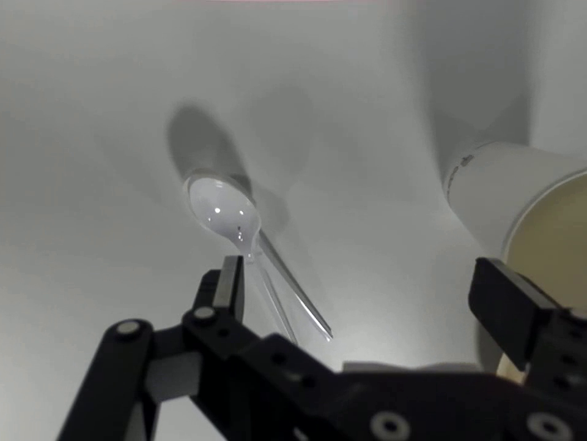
The range from the camera to the paper cup seen at (499, 184) is 213 mm.
Measured from the camera, the white plastic spoon seen at (224, 211) is 255 mm away.
In the depth comparison of pixel (43, 364) and pixel (570, 36), the closer one is pixel (570, 36).
Seen from the camera, pixel (214, 349) lies at a depth of 99 mm.
Checking pixel (408, 352) against pixel (350, 55), the one with less depth is pixel (350, 55).
